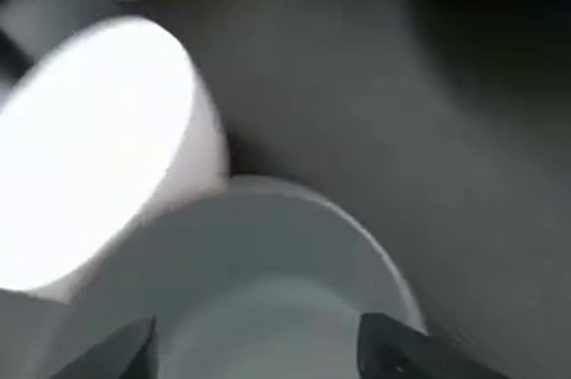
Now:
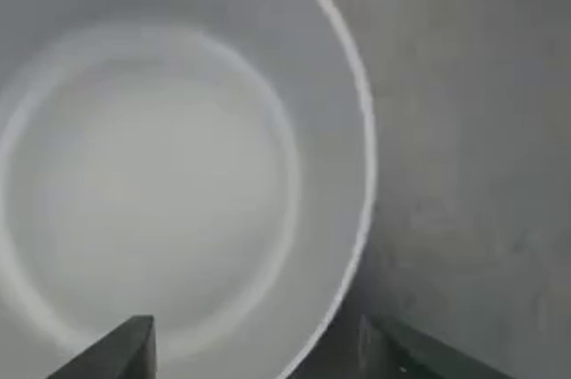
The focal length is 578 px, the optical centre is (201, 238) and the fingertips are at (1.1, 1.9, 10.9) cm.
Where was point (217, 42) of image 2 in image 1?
[309, 284]
